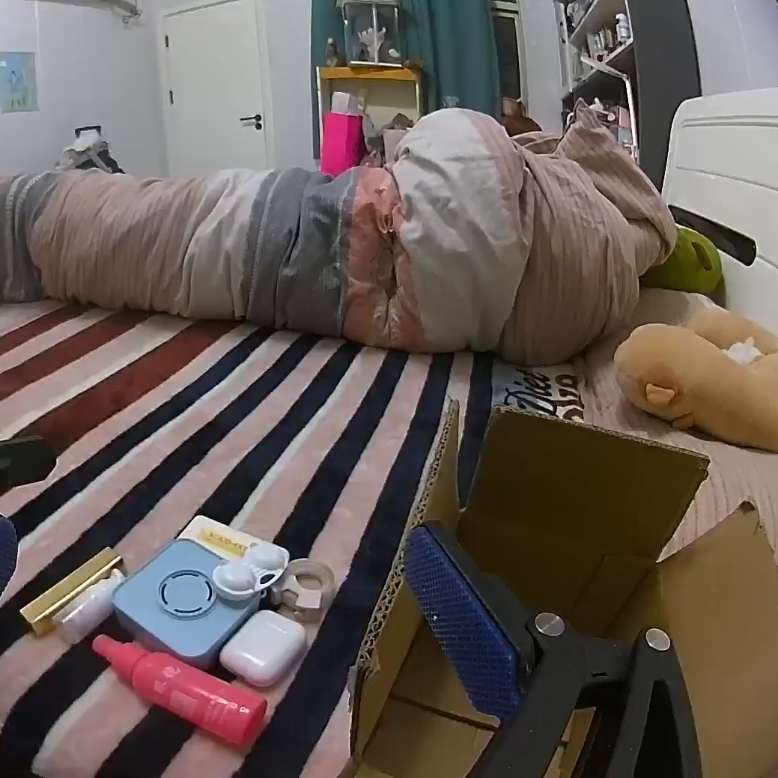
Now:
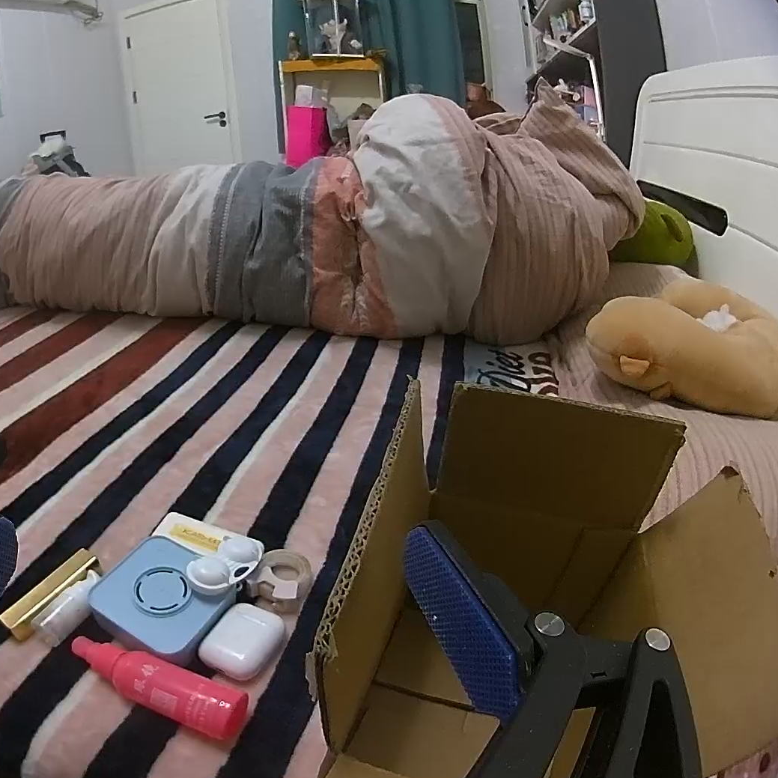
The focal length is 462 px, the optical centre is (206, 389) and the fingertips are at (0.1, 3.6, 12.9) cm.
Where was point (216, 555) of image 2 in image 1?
[242, 561]
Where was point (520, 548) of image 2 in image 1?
[542, 570]
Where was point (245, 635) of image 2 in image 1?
[266, 642]
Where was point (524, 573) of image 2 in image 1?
[542, 594]
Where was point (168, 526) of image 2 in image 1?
[195, 530]
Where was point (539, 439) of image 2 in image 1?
[567, 465]
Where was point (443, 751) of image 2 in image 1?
[452, 764]
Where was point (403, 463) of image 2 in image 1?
[440, 484]
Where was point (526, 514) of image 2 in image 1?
[551, 538]
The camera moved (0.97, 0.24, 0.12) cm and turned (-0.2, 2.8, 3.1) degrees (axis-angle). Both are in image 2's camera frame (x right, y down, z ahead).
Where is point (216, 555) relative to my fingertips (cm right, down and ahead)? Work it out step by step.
Match in image 1: (242, 561)
Lens distortion: too large to triangulate
Estimated depth ≈ 30.4 cm
Right of the camera ≈ 0.7 cm
Down from the camera ≈ 11.4 cm
From the fingertips = (right, down, depth) − fingertips = (0.7, 11.4, 30.4) − (0.1, 3.6, 12.9) = (0.6, 7.8, 17.5) cm
Between the fingers? no
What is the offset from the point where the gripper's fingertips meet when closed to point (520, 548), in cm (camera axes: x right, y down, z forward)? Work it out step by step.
Match in image 1: (542, 570)
Lens distortion: too large to triangulate
Estimated depth ≈ 20.5 cm
Right of the camera ≈ 17.8 cm
Down from the camera ≈ 9.0 cm
From the fingertips = (right, down, depth) − fingertips = (17.8, 9.0, 20.5) − (0.1, 3.6, 12.9) = (17.7, 5.4, 7.6) cm
Between the fingers? no
